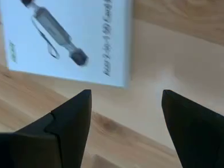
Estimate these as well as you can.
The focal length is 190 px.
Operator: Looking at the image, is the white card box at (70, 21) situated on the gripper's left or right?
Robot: Left
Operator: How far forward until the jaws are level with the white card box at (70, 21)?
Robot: 5 centimeters
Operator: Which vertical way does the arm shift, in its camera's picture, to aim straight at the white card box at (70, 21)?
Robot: Up
